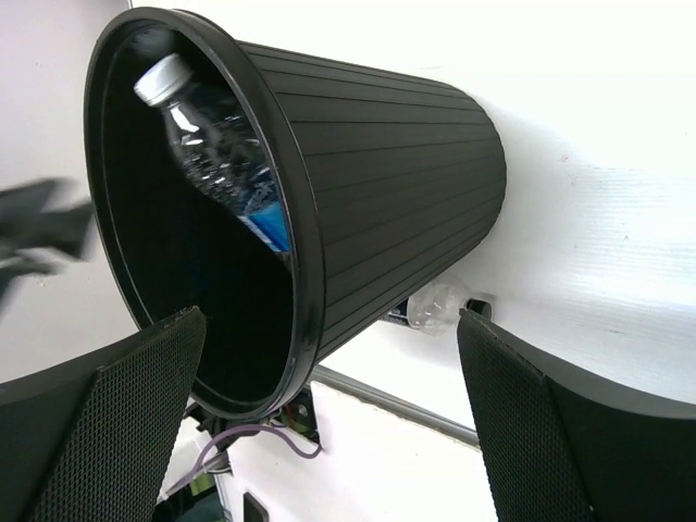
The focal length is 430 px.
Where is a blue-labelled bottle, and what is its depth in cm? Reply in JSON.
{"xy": [213, 141], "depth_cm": 27.2}
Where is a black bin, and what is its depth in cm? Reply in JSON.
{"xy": [387, 160], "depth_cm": 24.2}
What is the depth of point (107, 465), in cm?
9.0
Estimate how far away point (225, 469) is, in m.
0.997
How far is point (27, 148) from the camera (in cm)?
70.8
